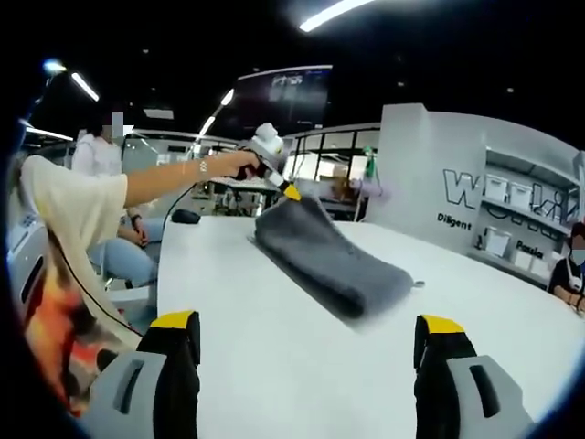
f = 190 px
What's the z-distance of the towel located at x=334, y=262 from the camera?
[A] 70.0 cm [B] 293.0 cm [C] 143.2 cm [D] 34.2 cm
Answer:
[D] 34.2 cm
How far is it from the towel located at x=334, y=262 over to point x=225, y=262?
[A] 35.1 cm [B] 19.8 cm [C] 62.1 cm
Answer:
[B] 19.8 cm
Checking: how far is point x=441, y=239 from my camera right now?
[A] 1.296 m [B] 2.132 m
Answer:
[B] 2.132 m
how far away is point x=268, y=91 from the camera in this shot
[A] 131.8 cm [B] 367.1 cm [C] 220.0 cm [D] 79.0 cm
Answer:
[D] 79.0 cm
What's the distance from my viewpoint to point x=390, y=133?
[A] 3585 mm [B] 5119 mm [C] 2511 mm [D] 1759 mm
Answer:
[C] 2511 mm
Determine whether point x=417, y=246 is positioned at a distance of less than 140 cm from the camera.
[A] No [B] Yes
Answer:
[B] Yes
